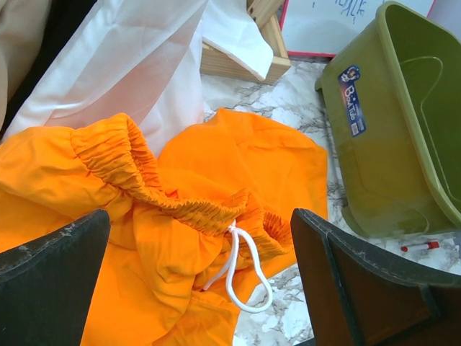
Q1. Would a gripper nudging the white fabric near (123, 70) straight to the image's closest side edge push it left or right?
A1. left

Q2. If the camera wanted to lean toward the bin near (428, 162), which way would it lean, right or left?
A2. right

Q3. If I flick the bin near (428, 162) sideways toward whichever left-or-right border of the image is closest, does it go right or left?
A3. right

